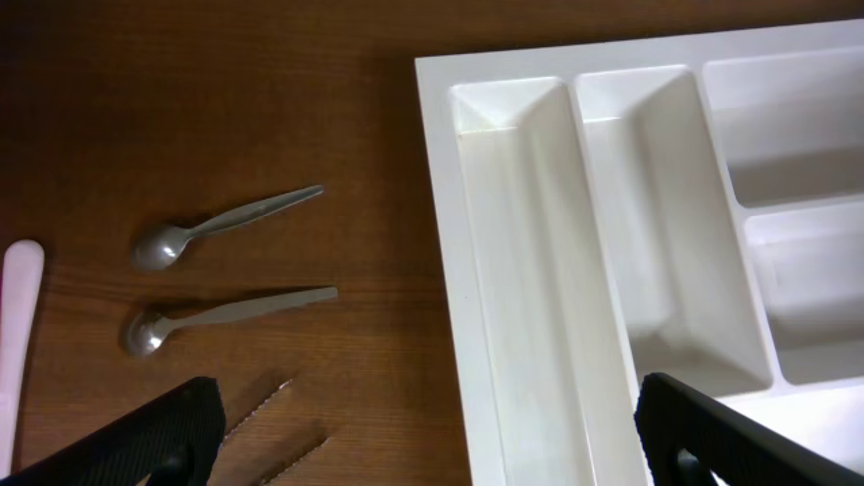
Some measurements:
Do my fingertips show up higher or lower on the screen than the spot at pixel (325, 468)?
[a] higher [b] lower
a
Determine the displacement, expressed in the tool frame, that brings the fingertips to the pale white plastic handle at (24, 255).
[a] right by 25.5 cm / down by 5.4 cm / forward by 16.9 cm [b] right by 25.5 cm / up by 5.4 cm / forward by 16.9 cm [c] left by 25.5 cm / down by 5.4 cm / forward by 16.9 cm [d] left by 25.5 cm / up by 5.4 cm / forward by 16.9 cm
c
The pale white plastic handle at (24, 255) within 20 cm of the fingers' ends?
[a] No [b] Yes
a
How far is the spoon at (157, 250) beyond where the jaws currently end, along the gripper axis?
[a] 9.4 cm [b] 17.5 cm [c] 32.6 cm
b
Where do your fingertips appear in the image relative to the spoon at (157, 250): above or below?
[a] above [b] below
b
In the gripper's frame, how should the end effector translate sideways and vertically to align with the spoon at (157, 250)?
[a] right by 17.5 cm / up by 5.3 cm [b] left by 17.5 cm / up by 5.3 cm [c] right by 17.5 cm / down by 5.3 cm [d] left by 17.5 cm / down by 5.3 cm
d
